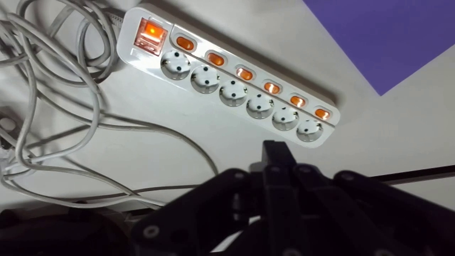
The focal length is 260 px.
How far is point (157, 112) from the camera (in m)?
0.417
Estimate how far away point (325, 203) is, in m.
0.095
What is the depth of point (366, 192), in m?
0.111
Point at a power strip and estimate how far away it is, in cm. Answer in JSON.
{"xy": [165, 46], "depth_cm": 32.2}
